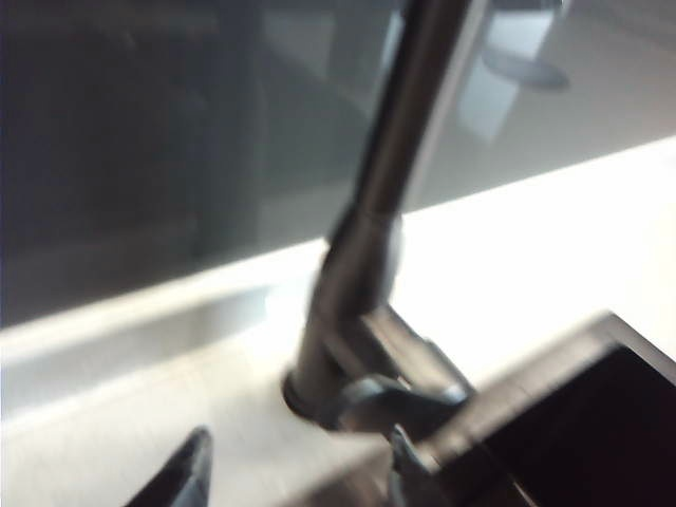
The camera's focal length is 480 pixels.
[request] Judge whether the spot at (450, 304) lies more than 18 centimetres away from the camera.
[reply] Yes.
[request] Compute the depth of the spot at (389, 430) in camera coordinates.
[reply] Approximately 0.181 metres.
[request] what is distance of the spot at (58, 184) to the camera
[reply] Approximately 0.191 metres.
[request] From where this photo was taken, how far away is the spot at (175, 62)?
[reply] Approximately 0.186 metres.
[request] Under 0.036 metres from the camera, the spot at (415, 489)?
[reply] No.
